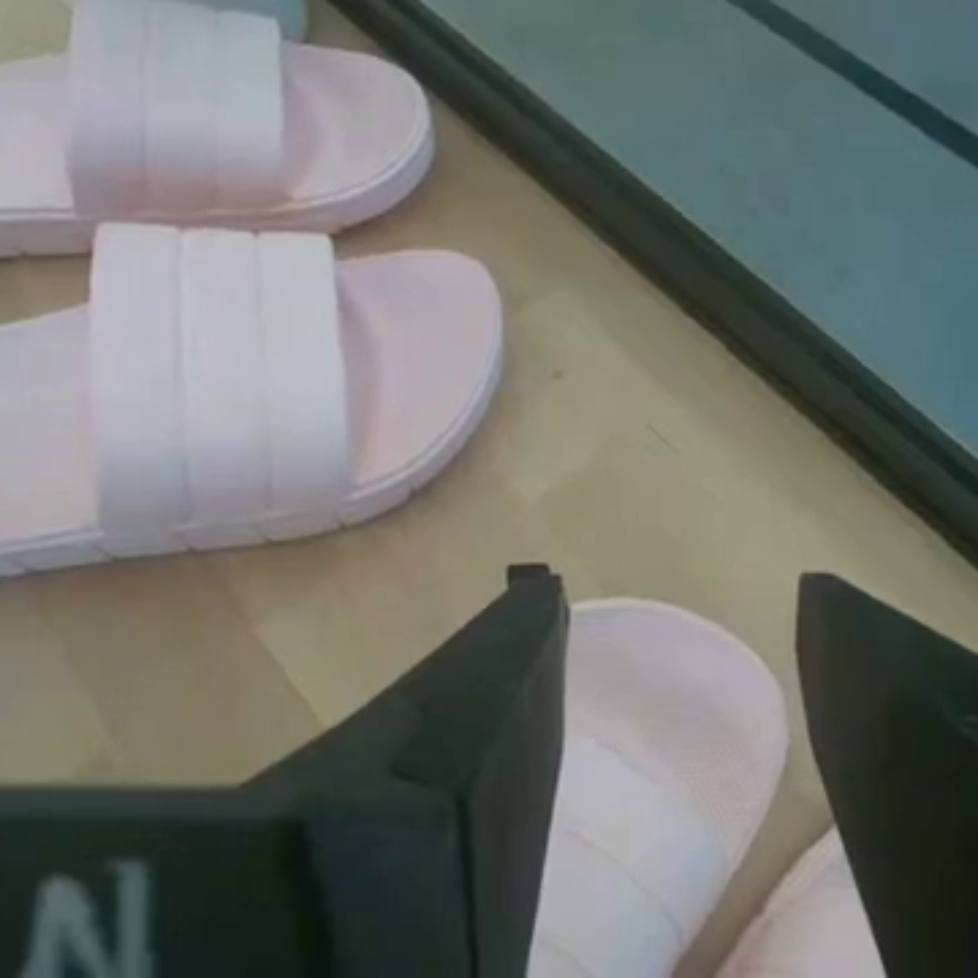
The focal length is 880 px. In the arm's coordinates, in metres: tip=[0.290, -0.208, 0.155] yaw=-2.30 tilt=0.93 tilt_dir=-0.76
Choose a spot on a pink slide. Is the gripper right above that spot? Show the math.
Pink slide: pixel (229, 408)
Going straight down, the gripper lands at: (618, 819)
Gap right in the picture: about -0.112 m
Gap up in the picture: about 0.112 m
Picture right, in the arm's axes = (cos(yaw), sin(yaw)) = (cos(-2.30), sin(-2.30)) = (-0.666, -0.746)
Picture up, in the arm's axes = (-sin(yaw), cos(yaw)) = (0.746, -0.666)
Move = gap right * picture right + gap up * picture up = -0.112 * (-0.666, -0.746) + 0.112 * (0.746, -0.666) = (0.158, 0.009) m
Goal = tip + move = (0.290, -0.208) + (0.158, 0.009) = (0.448, -0.199) m
Length of the move = sqrt(0.158^2 + 0.009^2) = 0.158 m
Lined up (within 0.02 m)? 0.158 >= 0.02, so no
